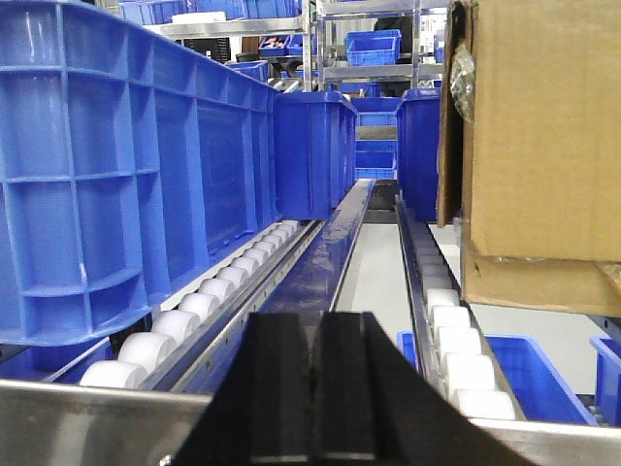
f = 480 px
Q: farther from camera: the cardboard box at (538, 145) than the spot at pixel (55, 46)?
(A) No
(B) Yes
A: (B) Yes
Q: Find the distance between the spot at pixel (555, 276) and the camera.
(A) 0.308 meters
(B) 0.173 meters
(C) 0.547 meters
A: (A) 0.308 meters
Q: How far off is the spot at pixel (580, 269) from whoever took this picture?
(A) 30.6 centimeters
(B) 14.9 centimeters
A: (A) 30.6 centimeters
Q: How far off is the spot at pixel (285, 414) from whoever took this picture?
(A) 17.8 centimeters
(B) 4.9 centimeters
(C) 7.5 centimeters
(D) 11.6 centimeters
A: (C) 7.5 centimeters
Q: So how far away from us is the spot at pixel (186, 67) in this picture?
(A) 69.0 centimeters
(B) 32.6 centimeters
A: (B) 32.6 centimeters
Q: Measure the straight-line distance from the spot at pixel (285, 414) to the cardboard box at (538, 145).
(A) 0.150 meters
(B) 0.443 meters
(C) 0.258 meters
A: (C) 0.258 meters
